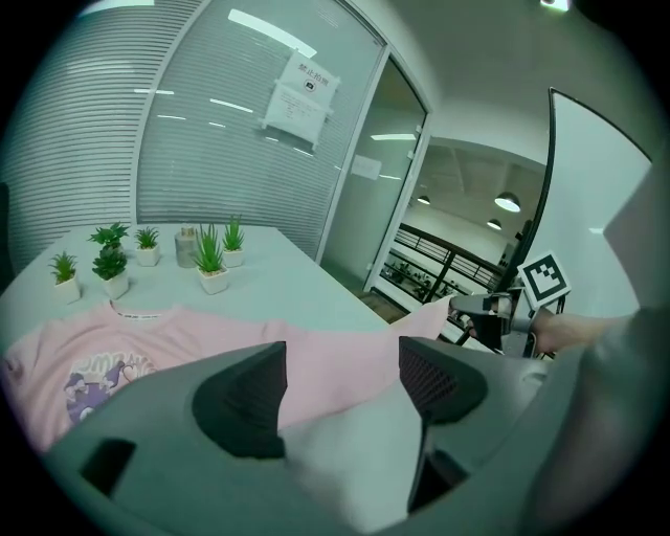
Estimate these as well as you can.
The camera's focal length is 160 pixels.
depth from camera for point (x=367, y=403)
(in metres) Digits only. 0.177
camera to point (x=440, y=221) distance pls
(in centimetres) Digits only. 460.8
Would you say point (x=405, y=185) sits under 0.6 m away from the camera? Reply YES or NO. NO.
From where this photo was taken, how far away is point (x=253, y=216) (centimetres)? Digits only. 76.9
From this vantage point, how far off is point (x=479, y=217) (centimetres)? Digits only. 360.6
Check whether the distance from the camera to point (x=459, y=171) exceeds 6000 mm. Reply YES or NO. NO.
